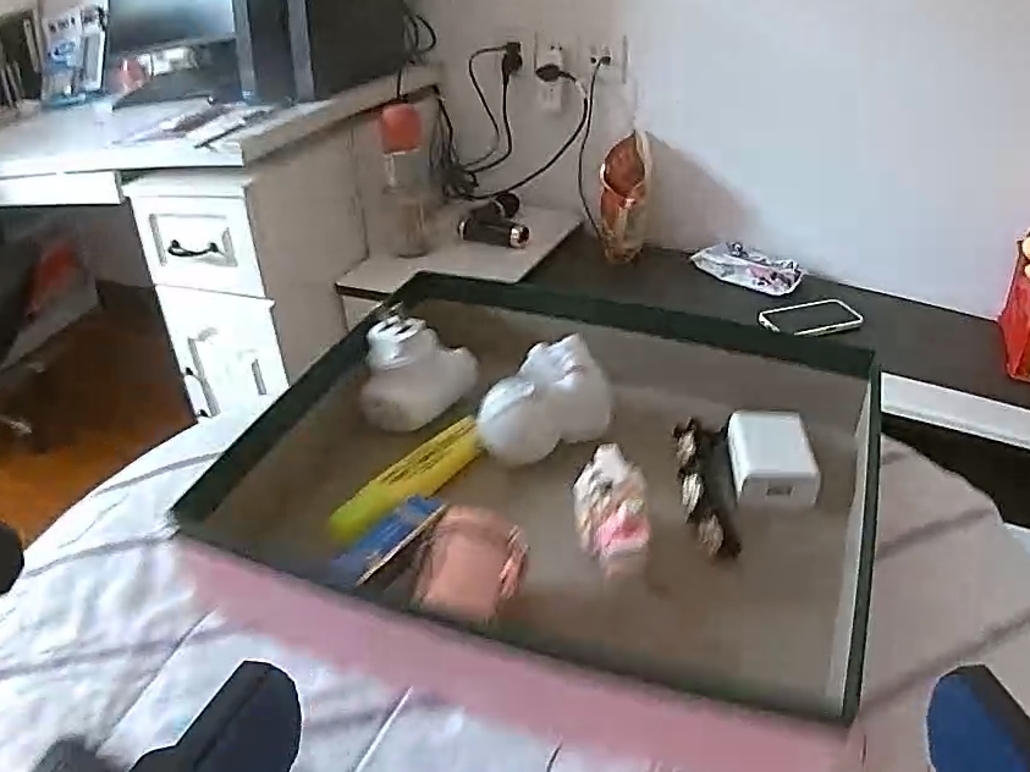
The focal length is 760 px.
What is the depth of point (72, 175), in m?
1.006
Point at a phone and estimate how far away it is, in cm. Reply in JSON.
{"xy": [837, 313], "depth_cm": 118.2}
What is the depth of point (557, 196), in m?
1.365
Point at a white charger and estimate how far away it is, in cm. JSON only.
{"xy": [776, 473], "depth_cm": 35.6}
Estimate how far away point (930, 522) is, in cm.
36.1
